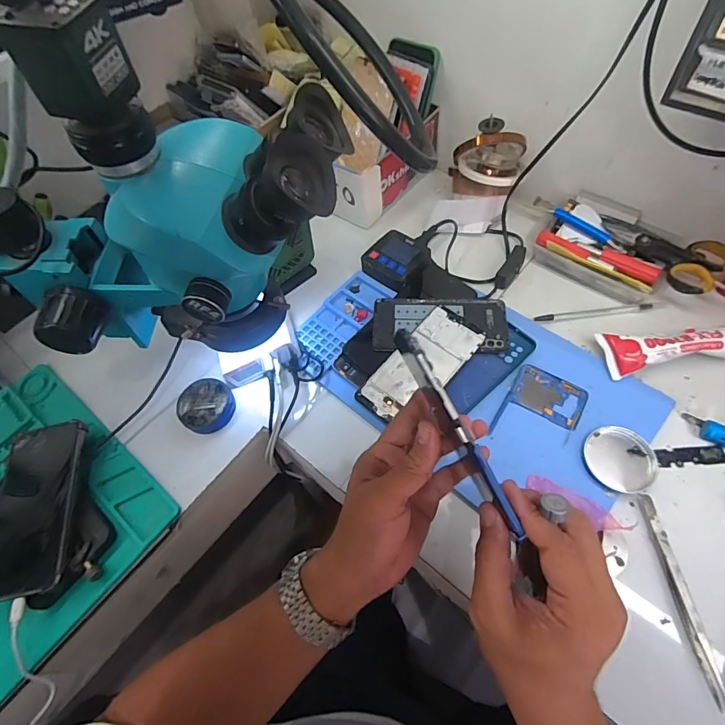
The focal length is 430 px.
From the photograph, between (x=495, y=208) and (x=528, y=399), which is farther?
(x=495, y=208)

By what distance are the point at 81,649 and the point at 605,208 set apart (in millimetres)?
783

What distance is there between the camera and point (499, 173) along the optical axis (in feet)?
1.864

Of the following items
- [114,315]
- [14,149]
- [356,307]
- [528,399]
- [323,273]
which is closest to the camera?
[14,149]

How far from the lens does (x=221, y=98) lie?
590 millimetres

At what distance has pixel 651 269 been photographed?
19.92 inches

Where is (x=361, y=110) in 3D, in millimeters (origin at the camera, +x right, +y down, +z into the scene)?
(-1, -229, 392)

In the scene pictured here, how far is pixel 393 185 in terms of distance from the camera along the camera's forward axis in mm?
615

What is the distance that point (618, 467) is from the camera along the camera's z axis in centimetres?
42.0

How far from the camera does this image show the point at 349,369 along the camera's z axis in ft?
1.657

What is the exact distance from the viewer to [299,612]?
0.318 metres

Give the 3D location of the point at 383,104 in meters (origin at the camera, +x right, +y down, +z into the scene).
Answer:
(0.026, -0.321, 0.538)

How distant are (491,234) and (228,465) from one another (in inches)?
17.54

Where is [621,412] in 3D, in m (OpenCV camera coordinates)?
(0.266, 0.052, 0.443)

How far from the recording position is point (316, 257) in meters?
0.657

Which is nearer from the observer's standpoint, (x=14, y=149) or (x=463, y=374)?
(x=14, y=149)

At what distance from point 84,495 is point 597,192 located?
0.698 meters

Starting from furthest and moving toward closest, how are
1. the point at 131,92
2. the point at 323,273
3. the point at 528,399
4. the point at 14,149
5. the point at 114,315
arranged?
the point at 323,273 → the point at 528,399 → the point at 114,315 → the point at 14,149 → the point at 131,92

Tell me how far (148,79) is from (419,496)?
0.698 metres

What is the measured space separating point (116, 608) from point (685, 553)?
0.551m

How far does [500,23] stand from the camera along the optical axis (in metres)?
0.502

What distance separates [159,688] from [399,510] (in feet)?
0.767

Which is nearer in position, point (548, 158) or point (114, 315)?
point (114, 315)
